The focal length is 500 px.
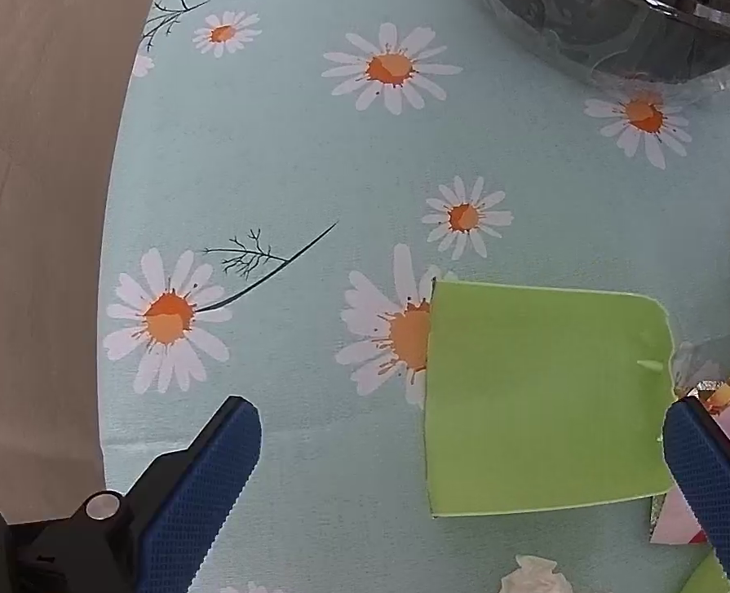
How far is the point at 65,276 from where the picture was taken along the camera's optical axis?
47.5cm

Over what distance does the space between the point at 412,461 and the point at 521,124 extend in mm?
156

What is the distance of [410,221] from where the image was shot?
204 mm

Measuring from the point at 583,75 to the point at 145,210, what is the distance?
0.715 ft

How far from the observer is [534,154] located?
21.0 cm

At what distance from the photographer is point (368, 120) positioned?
22.2 centimetres

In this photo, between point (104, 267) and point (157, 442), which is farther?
point (104, 267)

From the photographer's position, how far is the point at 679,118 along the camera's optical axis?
8.38 inches

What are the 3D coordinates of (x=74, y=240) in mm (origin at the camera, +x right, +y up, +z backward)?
(-334, 56, -501)

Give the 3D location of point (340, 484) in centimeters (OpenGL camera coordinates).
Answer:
(-1.1, -6.8, -17.3)

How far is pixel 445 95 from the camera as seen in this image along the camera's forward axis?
0.224 m

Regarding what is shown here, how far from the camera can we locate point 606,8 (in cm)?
16.1

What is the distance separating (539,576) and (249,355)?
0.130 metres

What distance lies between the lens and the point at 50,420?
402 millimetres

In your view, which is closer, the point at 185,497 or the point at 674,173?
the point at 185,497

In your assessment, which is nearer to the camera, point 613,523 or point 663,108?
point 613,523

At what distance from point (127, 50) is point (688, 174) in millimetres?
748

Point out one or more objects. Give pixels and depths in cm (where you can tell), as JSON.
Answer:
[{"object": "daisy tablecloth", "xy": [298, 155], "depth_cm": 21.8}, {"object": "flat green card", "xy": [543, 391]}]
